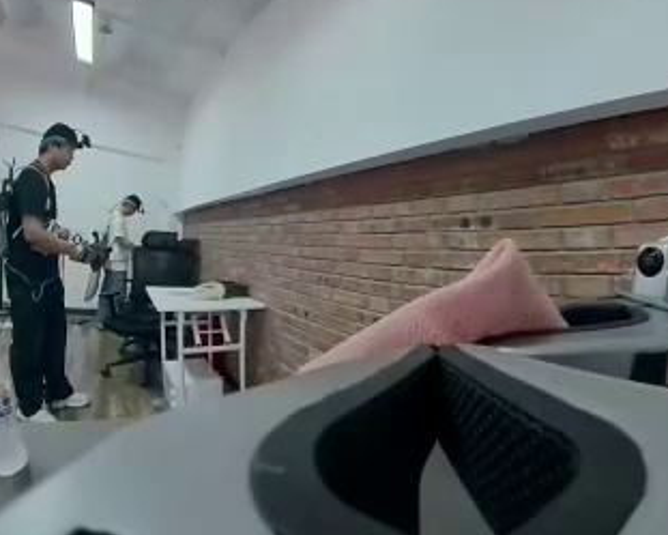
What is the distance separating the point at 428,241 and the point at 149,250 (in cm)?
291.3

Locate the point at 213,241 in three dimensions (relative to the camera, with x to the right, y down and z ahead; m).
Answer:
(-1.133, -0.214, 3.133)

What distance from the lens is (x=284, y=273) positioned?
1898mm

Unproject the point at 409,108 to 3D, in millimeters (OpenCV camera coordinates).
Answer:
(222, -500, 923)

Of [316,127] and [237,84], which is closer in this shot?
[316,127]

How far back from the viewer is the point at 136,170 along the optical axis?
4247mm

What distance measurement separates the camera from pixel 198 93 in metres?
4.123

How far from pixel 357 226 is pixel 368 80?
0.594 metres

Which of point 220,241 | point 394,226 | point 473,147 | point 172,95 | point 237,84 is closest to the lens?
point 473,147

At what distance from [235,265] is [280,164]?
3.791ft

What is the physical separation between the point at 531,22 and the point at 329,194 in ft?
3.682

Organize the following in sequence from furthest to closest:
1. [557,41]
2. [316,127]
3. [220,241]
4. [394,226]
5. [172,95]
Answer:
[172,95] → [220,241] → [316,127] → [394,226] → [557,41]

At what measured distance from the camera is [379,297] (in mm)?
1255

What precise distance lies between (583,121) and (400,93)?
23.62 inches

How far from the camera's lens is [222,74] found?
3.092 meters

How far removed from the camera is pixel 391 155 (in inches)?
40.03

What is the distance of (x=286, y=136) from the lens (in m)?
1.645

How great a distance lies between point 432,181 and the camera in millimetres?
1017

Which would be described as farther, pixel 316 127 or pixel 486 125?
pixel 316 127

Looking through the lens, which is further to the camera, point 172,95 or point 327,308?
point 172,95

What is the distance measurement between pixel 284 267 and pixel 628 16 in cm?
185.2

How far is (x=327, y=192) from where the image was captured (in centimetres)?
154.2

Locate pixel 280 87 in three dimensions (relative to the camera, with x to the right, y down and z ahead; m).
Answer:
(-0.366, -1.044, 1.778)
